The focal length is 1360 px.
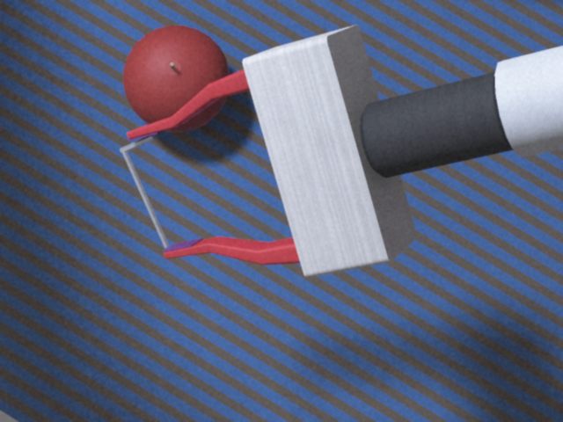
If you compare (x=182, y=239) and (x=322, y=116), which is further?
(x=182, y=239)

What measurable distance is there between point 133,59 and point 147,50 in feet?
0.043

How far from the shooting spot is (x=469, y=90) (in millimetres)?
675

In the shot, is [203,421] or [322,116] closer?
[322,116]

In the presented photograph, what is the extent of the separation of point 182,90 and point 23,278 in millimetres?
186

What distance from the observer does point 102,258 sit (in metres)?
0.995

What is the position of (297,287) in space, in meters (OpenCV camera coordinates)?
(0.012, 0.056, 0.993)

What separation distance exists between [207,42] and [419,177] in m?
0.186

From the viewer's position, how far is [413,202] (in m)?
1.002

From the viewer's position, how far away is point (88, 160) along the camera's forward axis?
39.54 inches

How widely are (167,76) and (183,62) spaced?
0.048 ft

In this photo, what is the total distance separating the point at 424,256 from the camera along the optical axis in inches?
39.25

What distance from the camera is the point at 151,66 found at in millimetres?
943

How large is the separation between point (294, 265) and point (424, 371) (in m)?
0.122

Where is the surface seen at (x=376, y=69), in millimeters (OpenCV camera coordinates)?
(70, -105, 1014)

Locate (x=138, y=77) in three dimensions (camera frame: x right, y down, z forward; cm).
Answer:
(-10.0, -9.3, 94.8)

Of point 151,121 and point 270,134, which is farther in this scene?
point 151,121

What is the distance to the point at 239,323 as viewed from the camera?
990 mm

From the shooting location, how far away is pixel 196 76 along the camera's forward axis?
3.095ft

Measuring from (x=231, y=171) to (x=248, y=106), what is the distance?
0.165 ft

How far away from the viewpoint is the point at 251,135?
100.7cm
